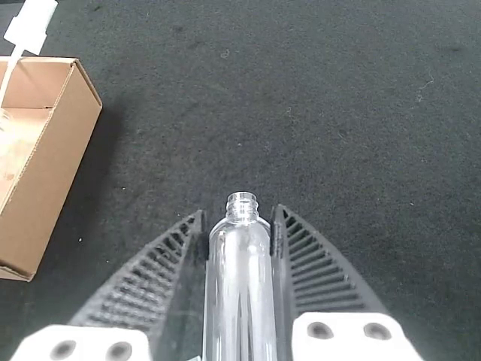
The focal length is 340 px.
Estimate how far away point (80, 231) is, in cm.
24.3
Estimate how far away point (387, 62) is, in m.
0.295
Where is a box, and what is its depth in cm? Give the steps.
Location: (46, 128)
Endpoints: (42, 257), (55, 57)
Size in pixels = √((55 - 42)² + (257 - 57)²) = 200 px
Actual size ≈ 14.2 cm
Depth = focal length × actual size / size in pixels = 340 × 14.2 / 200 = 24.1 cm
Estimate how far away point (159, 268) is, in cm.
10.6
